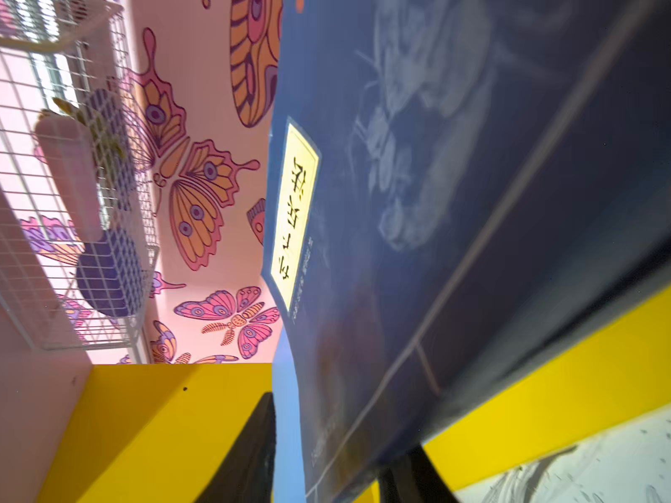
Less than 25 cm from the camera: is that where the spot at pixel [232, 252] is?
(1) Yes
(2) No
2
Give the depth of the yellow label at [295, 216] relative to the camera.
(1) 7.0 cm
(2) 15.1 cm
2
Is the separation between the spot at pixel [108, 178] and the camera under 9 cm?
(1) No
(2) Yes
1
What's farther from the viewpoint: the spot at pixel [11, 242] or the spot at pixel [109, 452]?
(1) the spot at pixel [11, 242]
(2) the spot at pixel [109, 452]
2
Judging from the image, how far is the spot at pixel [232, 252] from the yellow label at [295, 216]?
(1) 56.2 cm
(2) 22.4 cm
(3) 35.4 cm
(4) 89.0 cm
3
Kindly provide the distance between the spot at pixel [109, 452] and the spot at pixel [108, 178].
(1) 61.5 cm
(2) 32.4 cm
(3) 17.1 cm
2
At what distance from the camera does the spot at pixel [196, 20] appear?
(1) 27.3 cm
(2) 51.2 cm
1
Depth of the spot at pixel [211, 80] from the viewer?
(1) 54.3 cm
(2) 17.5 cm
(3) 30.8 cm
3
